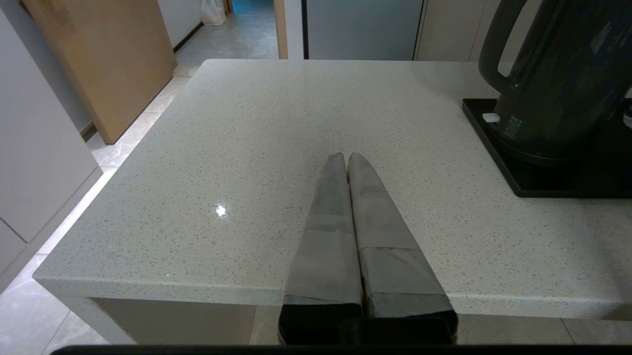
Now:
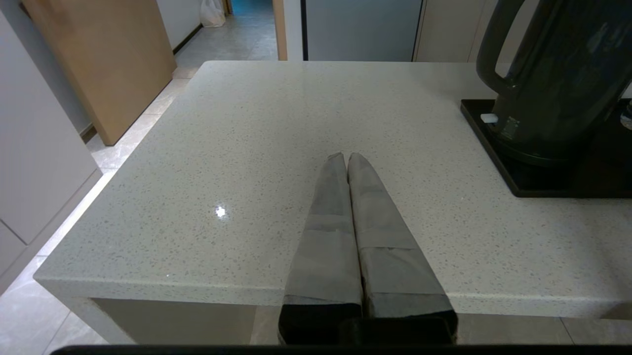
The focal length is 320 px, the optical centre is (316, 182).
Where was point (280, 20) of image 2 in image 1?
[281, 18]
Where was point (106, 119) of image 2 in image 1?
[107, 118]
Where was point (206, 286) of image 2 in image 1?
[206, 286]
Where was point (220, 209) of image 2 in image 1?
[220, 208]
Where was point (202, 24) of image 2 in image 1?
[203, 23]
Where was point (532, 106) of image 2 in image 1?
[534, 105]
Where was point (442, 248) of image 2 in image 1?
[443, 248]
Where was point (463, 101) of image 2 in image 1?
[465, 101]
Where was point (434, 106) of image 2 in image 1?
[435, 105]
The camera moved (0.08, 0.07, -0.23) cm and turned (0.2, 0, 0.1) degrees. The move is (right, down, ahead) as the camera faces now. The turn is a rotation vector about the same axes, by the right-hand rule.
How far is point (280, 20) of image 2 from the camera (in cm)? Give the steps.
Same point in image 1: (281, 18)
Lens distortion: small
Corrected for the turn = (281, 18) rotated by (-0.2, 0, -0.1) degrees = (281, 19)
Parallax in x = 281 − 280 = 1 px, too small to triangulate
Depth by eye ≈ 190.7 cm
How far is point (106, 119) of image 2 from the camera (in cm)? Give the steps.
Same point in image 1: (107, 118)
Lens distortion: small
Corrected for the turn = (107, 118) rotated by (-0.2, 0, -0.1) degrees = (107, 120)
Parallax in x = 107 − 106 = 1 px, too small to triangulate
Depth by eye ≈ 204.6 cm
